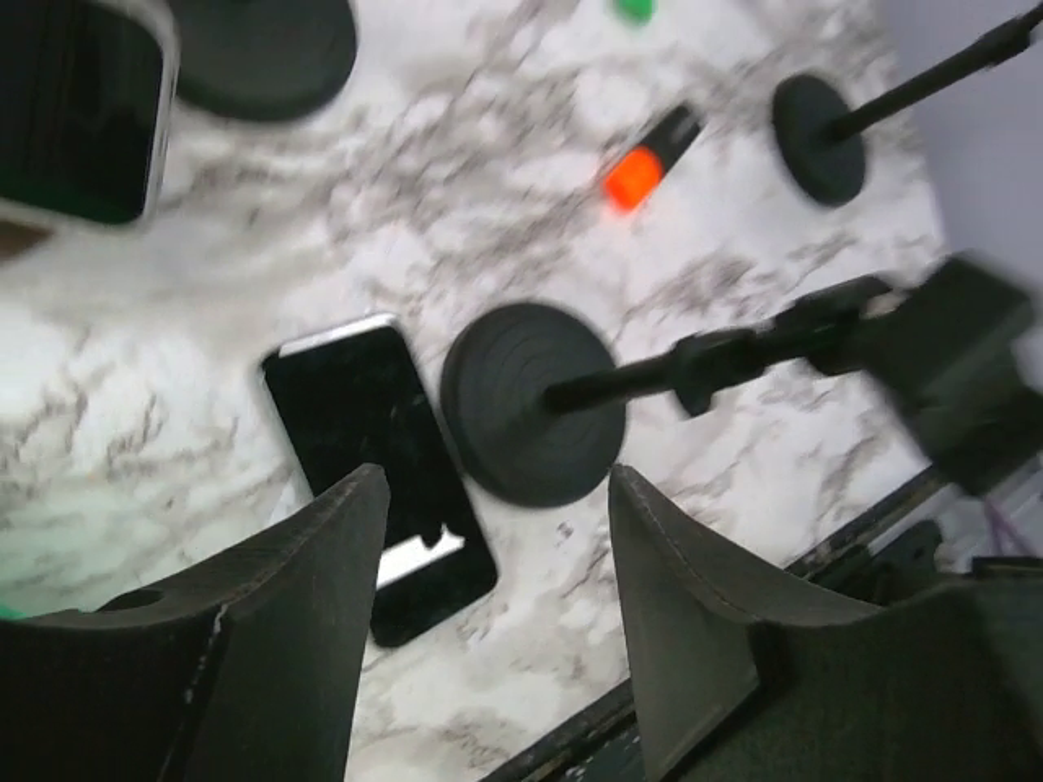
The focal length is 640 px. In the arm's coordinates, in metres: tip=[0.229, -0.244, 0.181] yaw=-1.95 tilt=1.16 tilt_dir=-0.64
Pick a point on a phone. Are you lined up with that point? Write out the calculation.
Phone: pixel (346, 386)
Where the gripper would land, going straight down: (328, 508)
Error right in the image ≈ 0.003 m
Error up in the image ≈ 0.055 m
Image right, in the arm's axes = (cos(yaw), sin(yaw)) = (cos(-1.95), sin(-1.95)) = (-0.370, -0.929)
Image up, in the arm's axes = (-sin(yaw), cos(yaw)) = (0.929, -0.370)
Move = error right * image right + error up * image up = 0.003 * (-0.370, -0.929) + 0.055 * (0.929, -0.370) = (0.050, -0.023) m
New position = tip + move = (0.229, -0.244) + (0.050, -0.023) = (0.279, -0.267) m
Length of the move = sqrt(0.050^2 + (-0.023)^2) = 0.055 m
Lined up (within 0.02 m)? 0.055 >= 0.02, so no
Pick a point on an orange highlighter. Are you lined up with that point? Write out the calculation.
Orange highlighter: pixel (654, 155)
Where the gripper would land, going straight down: (328, 508)
Error right in the image ≈ 0.182 m
Error up in the image ≈ 0.221 m
Image right, in the arm's axes = (cos(yaw), sin(yaw)) = (cos(-1.95), sin(-1.95)) = (-0.370, -0.929)
Image up, in the arm's axes = (-sin(yaw), cos(yaw)) = (0.929, -0.370)
Move = error right * image right + error up * image up = 0.182 * (-0.370, -0.929) + 0.221 * (0.929, -0.370) = (0.138, -0.251) m
New position = tip + move = (0.229, -0.244) + (0.138, -0.251) = (0.367, -0.495) m
Length of the move = sqrt(0.138^2 + (-0.251)^2) = 0.286 m
Lined up (within 0.02 m)? 0.286 >= 0.02, so no
